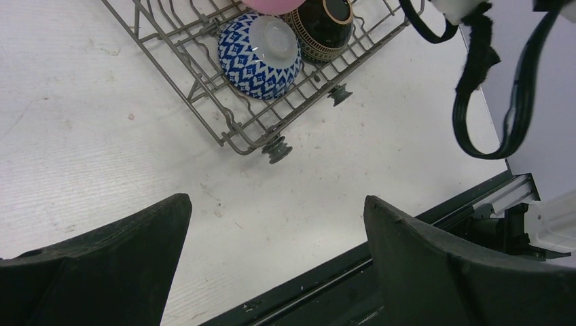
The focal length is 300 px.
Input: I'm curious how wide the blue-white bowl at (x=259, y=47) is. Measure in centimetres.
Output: 10.6 centimetres.
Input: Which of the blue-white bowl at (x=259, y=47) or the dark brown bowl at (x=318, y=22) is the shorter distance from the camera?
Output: The blue-white bowl.
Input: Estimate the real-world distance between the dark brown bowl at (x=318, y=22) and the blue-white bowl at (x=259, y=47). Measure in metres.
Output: 0.109 metres.
